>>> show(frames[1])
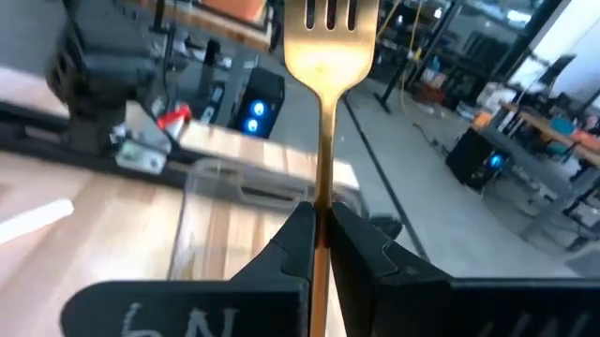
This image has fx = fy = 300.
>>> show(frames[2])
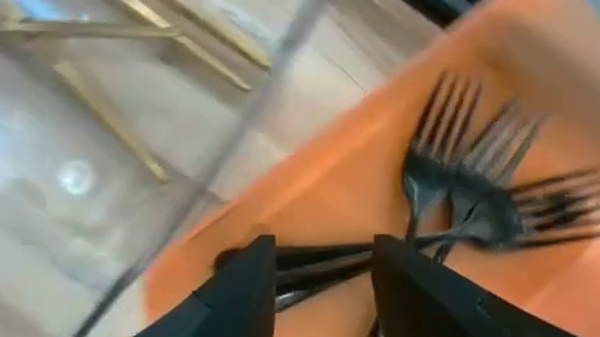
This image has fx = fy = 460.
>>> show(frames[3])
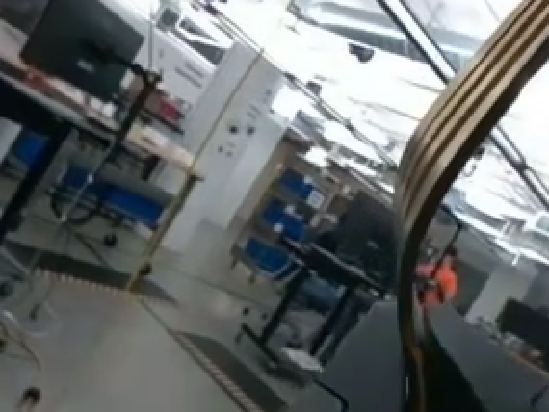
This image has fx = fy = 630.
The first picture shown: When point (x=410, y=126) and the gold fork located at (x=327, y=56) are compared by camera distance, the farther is point (x=410, y=126).
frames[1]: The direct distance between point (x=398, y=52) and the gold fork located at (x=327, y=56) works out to 185.0 inches.
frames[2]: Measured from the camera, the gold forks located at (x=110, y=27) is 8.7 inches away.
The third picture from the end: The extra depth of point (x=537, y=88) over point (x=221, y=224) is 110.5 inches.
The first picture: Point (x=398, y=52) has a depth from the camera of 168.9 inches.
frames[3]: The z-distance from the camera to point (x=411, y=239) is 3.2 inches.
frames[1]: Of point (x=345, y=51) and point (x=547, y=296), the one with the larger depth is point (x=345, y=51).
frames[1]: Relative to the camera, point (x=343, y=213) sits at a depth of 3.7 inches.
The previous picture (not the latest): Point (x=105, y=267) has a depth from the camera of 8.1 inches.
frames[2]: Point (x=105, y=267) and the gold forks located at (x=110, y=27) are 4.5 inches apart.
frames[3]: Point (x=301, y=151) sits 227.2 inches from the camera.
